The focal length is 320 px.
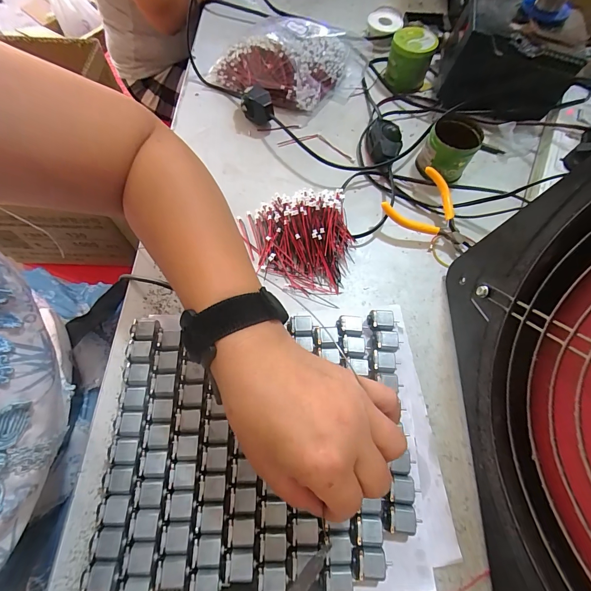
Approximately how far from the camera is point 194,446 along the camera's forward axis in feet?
0.83

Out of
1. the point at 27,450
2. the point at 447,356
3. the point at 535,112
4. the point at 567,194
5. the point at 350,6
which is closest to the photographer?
the point at 27,450

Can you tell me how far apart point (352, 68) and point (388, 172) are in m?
0.20

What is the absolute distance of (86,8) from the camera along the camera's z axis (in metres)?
1.49

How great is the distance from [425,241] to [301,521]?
11.50 inches

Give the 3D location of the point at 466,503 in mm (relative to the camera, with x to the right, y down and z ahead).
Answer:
(137, 167, 258)

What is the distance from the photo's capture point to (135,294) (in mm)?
318

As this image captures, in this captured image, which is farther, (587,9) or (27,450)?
(587,9)

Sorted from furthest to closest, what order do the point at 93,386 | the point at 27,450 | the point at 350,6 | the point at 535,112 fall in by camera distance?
1. the point at 350,6
2. the point at 535,112
3. the point at 93,386
4. the point at 27,450

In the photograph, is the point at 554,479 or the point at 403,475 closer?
the point at 554,479

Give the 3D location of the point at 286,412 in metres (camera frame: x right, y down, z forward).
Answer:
(-0.005, 0.062, 0.172)

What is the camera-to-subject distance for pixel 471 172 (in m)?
0.40

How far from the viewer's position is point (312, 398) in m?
0.18

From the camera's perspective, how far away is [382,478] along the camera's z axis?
184 millimetres

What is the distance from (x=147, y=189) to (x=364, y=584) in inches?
12.55

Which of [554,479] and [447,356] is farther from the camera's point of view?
[447,356]

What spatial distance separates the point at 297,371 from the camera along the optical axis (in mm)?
190

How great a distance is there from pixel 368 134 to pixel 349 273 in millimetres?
198

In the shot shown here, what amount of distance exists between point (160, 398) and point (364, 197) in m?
0.30

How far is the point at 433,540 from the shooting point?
0.807ft

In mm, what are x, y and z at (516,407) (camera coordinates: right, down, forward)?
(159, 80, 231)

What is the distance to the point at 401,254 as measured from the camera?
34.9 cm

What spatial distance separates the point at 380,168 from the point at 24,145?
324 mm
